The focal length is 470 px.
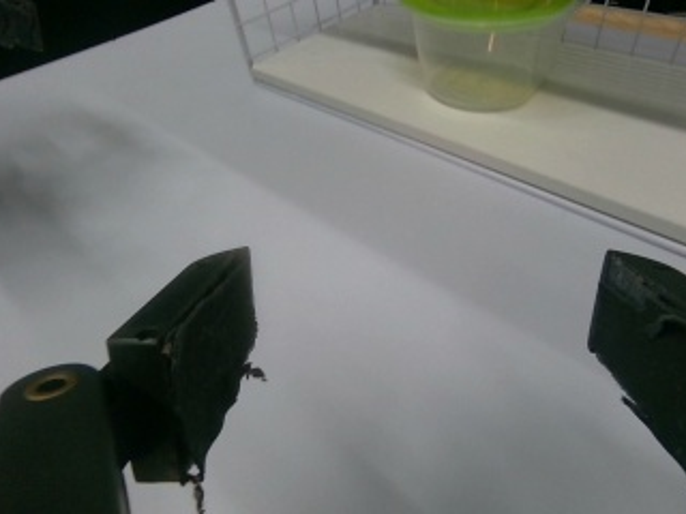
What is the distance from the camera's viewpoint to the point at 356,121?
320 mm

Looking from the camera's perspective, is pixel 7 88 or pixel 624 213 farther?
pixel 7 88

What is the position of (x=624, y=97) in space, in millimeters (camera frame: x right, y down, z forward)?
(175, -99, 275)

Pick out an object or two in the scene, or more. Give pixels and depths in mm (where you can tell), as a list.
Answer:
- white base shelf (609, 150): 243 mm
- lime-green lid (489, 9)

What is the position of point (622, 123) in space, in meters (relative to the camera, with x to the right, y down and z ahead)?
(0.162, -0.078, 0.258)

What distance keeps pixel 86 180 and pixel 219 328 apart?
28.4 cm

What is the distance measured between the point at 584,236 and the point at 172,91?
1.111ft

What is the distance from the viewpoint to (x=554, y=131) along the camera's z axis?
0.261m

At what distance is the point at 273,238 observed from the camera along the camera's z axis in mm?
253

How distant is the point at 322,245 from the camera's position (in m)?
0.244

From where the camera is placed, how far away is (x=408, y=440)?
0.548ft

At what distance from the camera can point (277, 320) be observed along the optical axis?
214 millimetres

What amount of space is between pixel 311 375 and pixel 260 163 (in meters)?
0.162

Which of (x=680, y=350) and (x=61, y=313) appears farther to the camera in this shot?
(x=61, y=313)

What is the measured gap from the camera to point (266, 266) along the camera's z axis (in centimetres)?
23.9

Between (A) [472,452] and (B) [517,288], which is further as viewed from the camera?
(B) [517,288]

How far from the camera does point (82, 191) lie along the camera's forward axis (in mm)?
310

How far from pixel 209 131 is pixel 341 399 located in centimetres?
23.6
